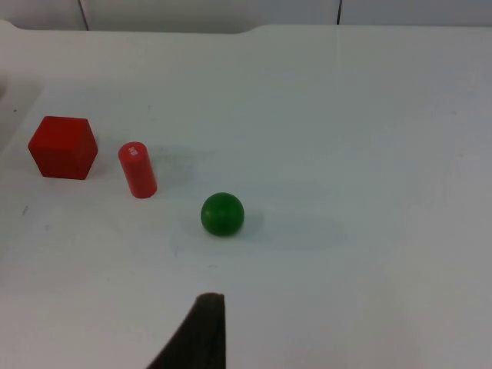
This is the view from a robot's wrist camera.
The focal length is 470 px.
Input: The red cube at 62,146 less wide than 3 centimeters?
Output: Nope.
Input: The green ball at 223,211 less wide than 3 centimeters?
Output: Nope.
Input: The red cylinder at 132,154 less wide than 5 centimeters?
Output: Yep.
